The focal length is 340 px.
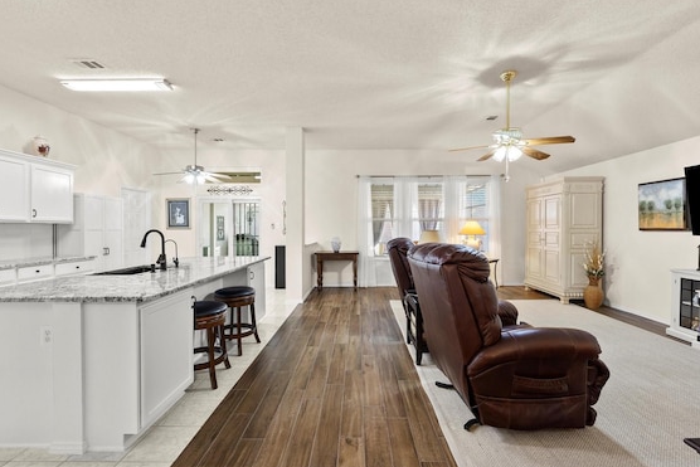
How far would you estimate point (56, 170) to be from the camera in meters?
4.30

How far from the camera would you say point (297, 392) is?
259cm

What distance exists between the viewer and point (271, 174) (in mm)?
7010

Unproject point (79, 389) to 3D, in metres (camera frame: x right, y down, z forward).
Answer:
(-1.44, 0.83, 1.88)

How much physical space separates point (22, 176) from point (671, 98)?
7.05 meters

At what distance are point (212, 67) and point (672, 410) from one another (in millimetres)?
4618

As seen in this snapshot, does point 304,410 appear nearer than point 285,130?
Yes

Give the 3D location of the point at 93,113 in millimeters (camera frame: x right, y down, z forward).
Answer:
(-3587, -1678, 4892)

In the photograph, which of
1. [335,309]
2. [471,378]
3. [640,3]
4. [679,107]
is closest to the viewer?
[471,378]

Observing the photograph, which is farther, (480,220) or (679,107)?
(480,220)

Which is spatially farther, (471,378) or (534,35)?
(534,35)

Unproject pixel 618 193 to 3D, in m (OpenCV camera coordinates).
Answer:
(4.07, -0.61, 5.10)

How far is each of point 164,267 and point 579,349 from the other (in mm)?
3097

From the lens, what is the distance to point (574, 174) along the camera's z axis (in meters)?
6.07

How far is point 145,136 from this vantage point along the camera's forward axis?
19.8 feet

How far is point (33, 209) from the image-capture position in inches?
157

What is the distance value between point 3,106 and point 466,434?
5.64m

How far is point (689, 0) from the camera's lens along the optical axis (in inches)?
89.6

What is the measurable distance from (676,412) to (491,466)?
4.96 ft

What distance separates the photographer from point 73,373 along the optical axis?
188 cm

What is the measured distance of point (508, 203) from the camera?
6.90 meters

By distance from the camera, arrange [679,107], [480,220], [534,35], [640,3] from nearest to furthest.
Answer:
[640,3] → [534,35] → [679,107] → [480,220]

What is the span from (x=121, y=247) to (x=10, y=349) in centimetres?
387
